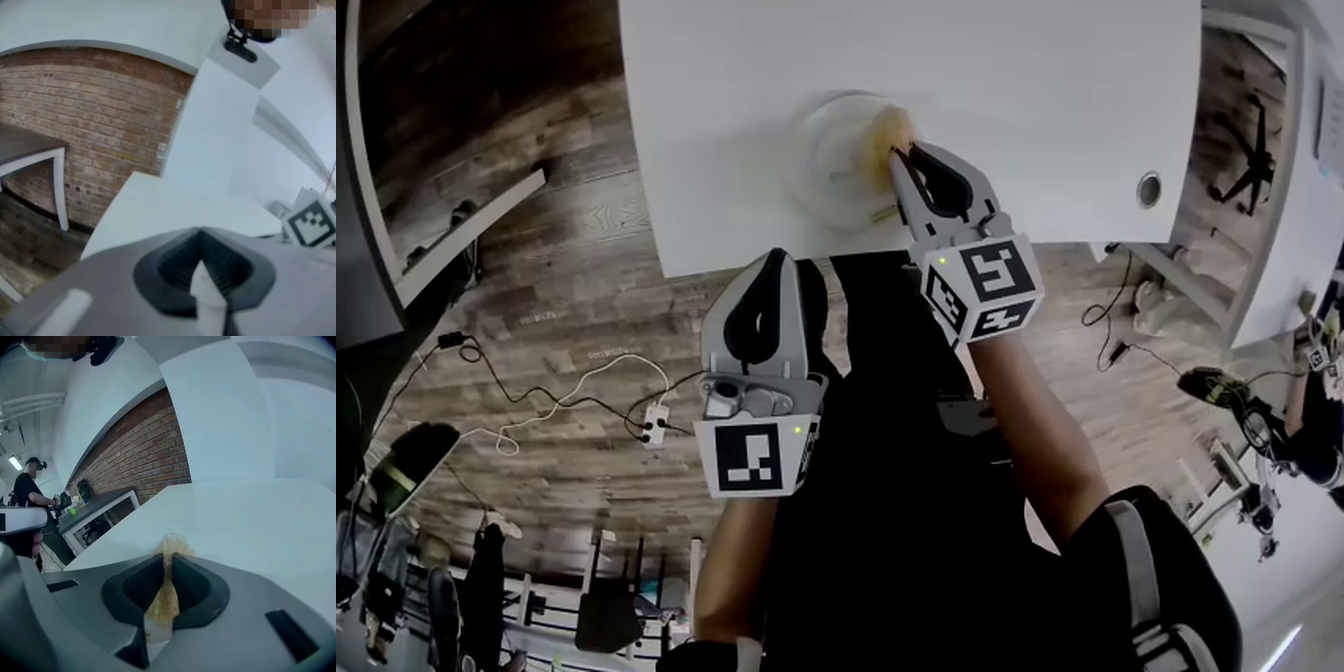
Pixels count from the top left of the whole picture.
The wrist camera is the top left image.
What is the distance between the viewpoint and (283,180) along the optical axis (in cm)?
91.4

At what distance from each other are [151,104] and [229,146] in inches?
21.15

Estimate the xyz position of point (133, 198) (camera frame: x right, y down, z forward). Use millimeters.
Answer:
(-113, 97, 383)

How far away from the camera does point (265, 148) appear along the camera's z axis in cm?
80.4

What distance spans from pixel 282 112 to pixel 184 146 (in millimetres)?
815

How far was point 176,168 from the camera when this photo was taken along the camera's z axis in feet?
2.049

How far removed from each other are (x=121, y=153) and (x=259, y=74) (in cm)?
96.5

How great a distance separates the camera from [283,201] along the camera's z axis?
39.41 inches

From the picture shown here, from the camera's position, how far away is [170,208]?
38.5cm

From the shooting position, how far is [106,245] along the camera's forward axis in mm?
199

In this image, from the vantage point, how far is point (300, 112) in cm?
57.5

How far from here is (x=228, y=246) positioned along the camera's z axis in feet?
0.195

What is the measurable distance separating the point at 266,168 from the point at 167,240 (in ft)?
3.950

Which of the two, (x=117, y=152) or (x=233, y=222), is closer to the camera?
(x=233, y=222)

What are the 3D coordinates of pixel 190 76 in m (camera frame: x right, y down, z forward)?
(0.118, -0.602, 0.654)

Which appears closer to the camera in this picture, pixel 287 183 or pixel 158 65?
pixel 158 65

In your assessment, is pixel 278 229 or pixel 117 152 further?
pixel 117 152

